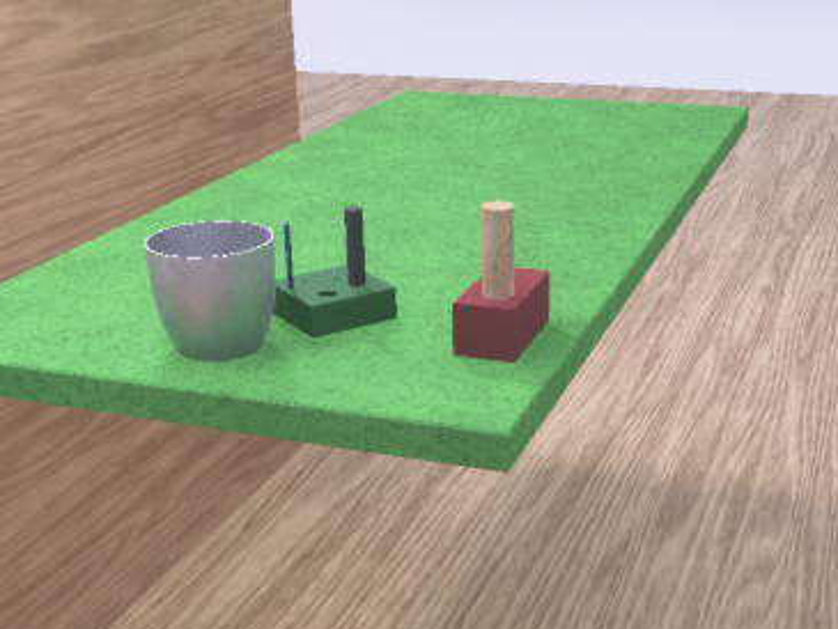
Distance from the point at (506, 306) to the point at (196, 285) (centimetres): 22.4
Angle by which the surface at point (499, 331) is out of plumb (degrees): 0
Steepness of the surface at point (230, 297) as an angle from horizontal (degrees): 85
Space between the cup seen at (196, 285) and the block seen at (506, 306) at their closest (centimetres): 13.6
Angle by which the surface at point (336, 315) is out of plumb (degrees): 1
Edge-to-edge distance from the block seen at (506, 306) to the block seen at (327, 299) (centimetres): 7.1
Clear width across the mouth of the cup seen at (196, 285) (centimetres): 9.3
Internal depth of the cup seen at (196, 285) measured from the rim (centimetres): 8.2
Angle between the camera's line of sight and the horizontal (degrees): 20
